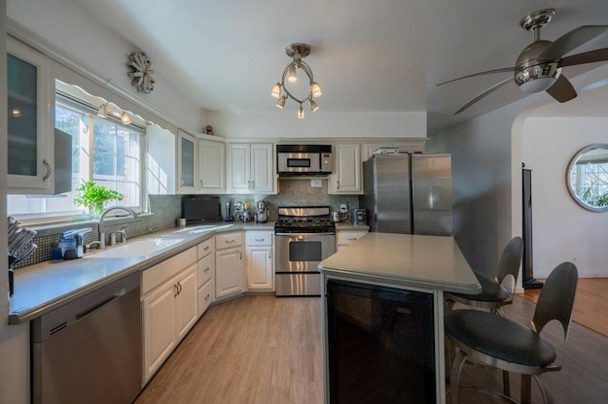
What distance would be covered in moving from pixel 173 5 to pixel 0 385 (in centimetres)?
199

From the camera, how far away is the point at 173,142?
9.11ft

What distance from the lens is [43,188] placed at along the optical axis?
1242 millimetres

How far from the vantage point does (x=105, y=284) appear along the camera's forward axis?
4.16 feet

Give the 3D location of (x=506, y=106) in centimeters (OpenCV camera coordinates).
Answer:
(264, -126, 330)

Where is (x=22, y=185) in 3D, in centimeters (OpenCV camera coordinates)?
(-129, -7, 114)

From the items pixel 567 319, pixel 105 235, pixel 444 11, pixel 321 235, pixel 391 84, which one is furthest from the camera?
pixel 321 235

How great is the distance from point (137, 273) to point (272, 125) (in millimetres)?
2595

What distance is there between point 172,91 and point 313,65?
1544 millimetres

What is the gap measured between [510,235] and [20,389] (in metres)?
4.42

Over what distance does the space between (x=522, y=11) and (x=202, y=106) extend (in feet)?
10.6

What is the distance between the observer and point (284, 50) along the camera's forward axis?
6.63 ft

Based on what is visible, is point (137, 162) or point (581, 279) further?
point (581, 279)

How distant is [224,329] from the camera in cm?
245

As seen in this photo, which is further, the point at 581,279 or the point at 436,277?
the point at 581,279

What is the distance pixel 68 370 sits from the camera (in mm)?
1081

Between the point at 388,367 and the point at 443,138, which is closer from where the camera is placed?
the point at 388,367

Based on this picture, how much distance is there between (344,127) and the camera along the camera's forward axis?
360 cm

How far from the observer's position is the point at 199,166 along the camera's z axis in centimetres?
327

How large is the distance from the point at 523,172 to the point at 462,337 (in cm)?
324

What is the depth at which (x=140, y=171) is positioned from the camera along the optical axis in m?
2.71

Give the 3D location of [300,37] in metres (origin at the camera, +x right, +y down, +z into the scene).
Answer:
(-0.03, -1.22, 1.86)

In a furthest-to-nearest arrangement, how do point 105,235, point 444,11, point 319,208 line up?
1. point 319,208
2. point 105,235
3. point 444,11
